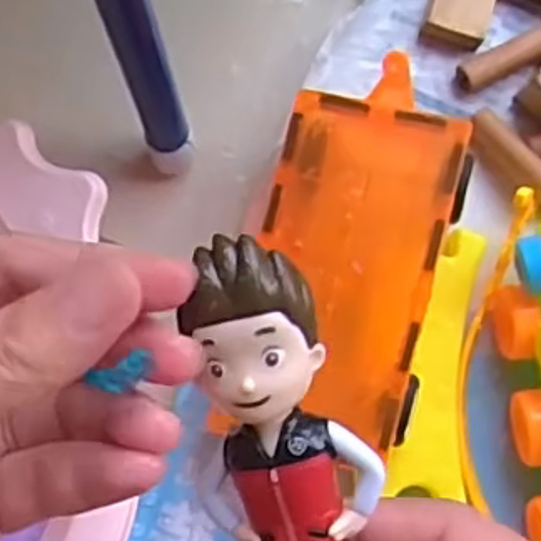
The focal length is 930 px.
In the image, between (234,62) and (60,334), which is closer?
(60,334)

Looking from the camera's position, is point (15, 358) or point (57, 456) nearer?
point (15, 358)

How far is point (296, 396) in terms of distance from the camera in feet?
0.664

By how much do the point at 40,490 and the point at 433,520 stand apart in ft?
0.297

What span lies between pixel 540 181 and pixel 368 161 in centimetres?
8.7

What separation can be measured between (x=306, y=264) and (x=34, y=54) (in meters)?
0.165

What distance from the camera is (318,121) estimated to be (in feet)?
1.304

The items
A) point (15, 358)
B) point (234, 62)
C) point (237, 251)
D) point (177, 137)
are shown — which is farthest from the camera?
point (234, 62)

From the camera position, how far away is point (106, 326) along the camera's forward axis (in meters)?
0.181

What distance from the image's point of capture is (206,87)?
447 millimetres

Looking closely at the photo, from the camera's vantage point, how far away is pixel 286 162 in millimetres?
399

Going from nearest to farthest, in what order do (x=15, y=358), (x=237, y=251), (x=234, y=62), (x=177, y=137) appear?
(x=15, y=358)
(x=237, y=251)
(x=177, y=137)
(x=234, y=62)

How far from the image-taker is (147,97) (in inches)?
14.76

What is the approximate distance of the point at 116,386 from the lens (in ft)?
0.611

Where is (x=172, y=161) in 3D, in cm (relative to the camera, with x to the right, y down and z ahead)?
(-4.5, -5.0, 43.3)

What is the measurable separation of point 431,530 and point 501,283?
0.224 meters

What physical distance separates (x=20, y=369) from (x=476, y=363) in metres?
0.293

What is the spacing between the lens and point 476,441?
0.429 m

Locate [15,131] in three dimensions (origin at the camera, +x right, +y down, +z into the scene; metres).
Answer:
(-0.092, -0.050, 0.338)

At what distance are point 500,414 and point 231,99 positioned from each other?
0.637ft

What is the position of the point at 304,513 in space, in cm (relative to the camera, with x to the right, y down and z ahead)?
(0.8, 5.4, 20.5)

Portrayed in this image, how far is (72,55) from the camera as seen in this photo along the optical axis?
0.429 meters

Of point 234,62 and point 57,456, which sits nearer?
point 57,456
